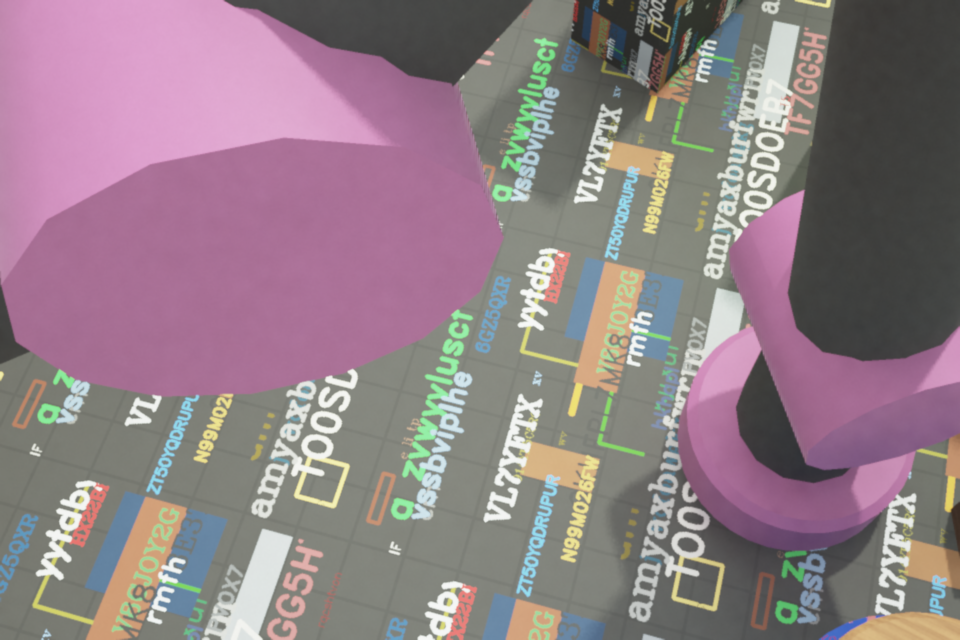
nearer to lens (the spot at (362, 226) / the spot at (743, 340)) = the spot at (362, 226)
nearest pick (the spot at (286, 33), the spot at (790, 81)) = the spot at (286, 33)
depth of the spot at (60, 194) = 14.4cm
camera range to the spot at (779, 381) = 39.6cm
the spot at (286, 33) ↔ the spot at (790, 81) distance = 49.7cm
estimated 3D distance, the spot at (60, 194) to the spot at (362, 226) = 4.0cm
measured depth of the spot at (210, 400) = 52.7cm
